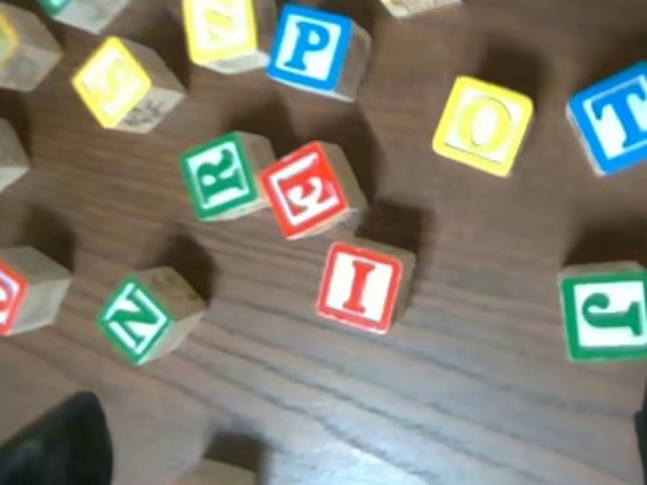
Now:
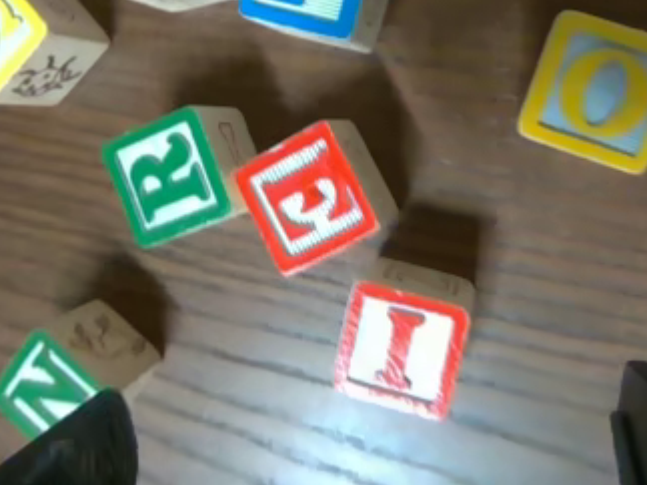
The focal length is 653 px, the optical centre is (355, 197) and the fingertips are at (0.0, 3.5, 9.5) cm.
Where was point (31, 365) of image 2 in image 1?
[124, 299]
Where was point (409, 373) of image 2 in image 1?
[364, 303]
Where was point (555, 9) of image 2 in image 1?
[458, 74]
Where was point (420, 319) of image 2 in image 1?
[371, 267]
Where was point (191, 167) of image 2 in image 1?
[234, 170]
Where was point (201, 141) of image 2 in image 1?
[241, 153]
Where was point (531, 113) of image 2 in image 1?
[440, 138]
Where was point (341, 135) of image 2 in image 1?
[327, 150]
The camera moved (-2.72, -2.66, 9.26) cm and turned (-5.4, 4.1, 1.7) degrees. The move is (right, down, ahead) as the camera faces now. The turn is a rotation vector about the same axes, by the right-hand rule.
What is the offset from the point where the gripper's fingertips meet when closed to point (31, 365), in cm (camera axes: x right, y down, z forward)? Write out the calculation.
Match in image 1: (124, 299)
Lens distortion: small
Without the rotation = (124, 299) rotated by (5.4, -4.1, -1.7) degrees = (75, 246)
Shift in y = 246 - 365 = -119 px
Pixels from centre = 246 - 197 = 49 px
Depth = (focal length · move down - pixels from centre · move ahead) / shift = (653 · (-2.66) - 49 · 9.26) / (-119) = (-1736.98 - 453.74) / (-119) = -2190.72 / (-119) = 18.4 cm
Right of the camera = (x - centre x) · depth / focal length = (31 - 355) · 18.4 / 653 = -9.1 cm
Down from the camera = (y - centre y) · depth / focal length = (365 - 197) · 18.4 / 653 = 4.7 cm
From the fingertips = (right, down, depth) - fingertips = (-9.1, 4.7, 18.4) - (0.0, 3.5, 9.5) = (-9.1, 1.2, 8.9) cm
Is that point where the fingertips would close? no
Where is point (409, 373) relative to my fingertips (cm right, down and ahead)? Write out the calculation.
Match in image 1: (364, 303)
Lens distortion: small
Without the rotation = (364, 303) rotated by (5.4, -4.1, -1.7) degrees = (320, 241)
Shift in y = 241 - 373 = -132 px
Pixels from centre = 241 - 197 = 44 px
Depth = (focal length · move down - pixels from centre · move ahead) / shift = (653 · (-2.66) - 44 · 9.26) / (-132) = (-1736.98 - 407.44) / (-132) = -2144.42 / (-132) = 16.2 cm
Right of the camera = (x - centre x) · depth / focal length = (409 - 355) · 16.2 / 653 = 1.3 cm
Down from the camera = (y - centre y) · depth / focal length = (373 - 197) · 16.2 / 653 = 4.4 cm
From the fingertips = (right, down, depth) - fingertips = (1.3, 4.4, 16.2) - (0.0, 3.5, 9.5) = (1.3, 0.9, 6.7) cm
Is that point where the fingertips would close? no
